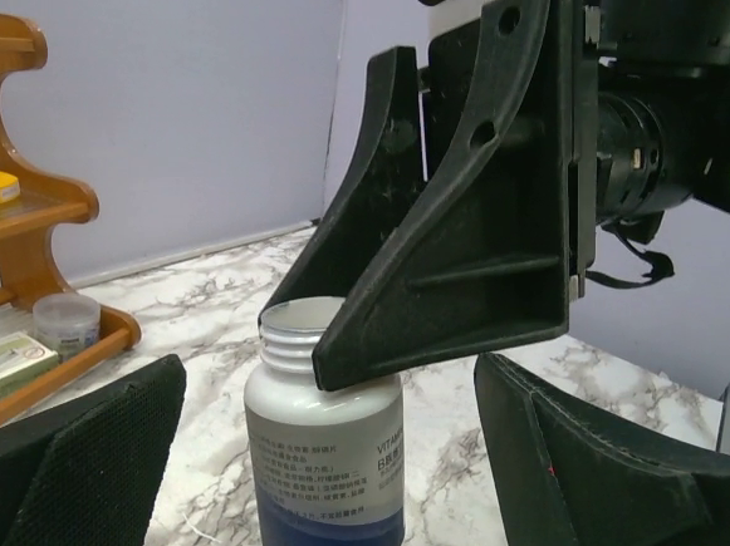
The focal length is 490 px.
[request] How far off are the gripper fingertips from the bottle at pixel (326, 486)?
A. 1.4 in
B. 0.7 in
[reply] A. 1.4 in
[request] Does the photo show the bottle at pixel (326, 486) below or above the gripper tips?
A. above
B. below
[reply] B. below
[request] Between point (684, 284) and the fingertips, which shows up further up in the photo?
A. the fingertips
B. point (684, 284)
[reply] B. point (684, 284)
